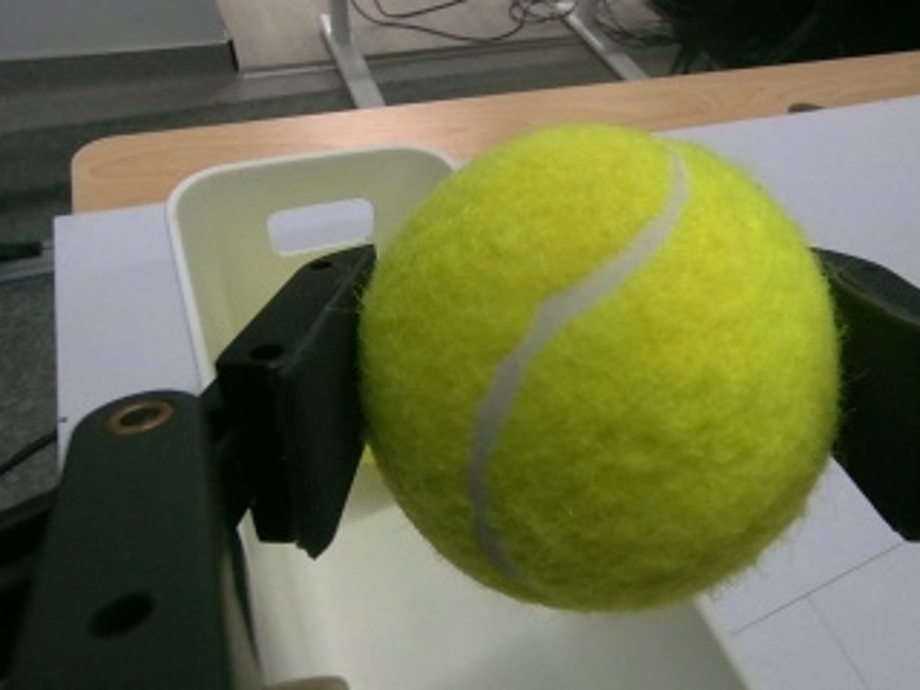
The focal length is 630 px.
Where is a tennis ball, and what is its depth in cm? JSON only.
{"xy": [599, 343], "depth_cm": 7.2}
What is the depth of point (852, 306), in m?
0.09
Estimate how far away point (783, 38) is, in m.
1.67
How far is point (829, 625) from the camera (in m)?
0.24
